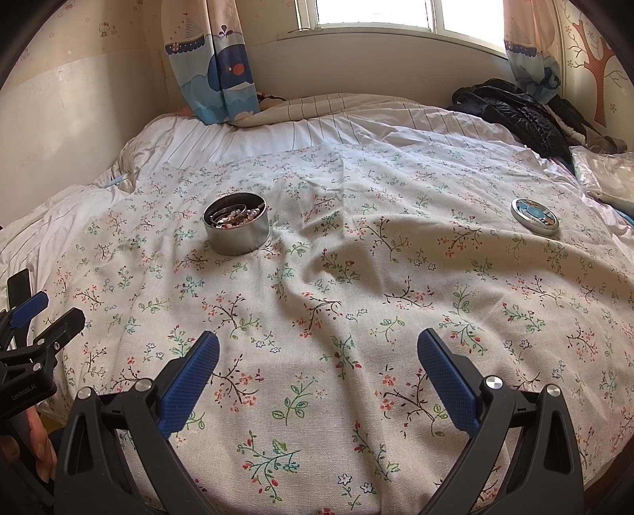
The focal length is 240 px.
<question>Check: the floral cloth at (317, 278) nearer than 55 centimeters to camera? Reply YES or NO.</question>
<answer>YES</answer>
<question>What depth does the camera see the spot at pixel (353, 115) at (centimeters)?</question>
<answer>about 75 centimeters</answer>
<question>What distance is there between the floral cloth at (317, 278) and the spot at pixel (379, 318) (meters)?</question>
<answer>about 0.09 meters</answer>
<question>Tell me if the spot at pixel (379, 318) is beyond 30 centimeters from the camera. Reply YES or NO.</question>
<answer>NO</answer>
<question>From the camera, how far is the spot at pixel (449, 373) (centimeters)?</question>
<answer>about 8 centimeters</answer>
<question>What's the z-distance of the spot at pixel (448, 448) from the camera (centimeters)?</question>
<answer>about 12 centimeters</answer>
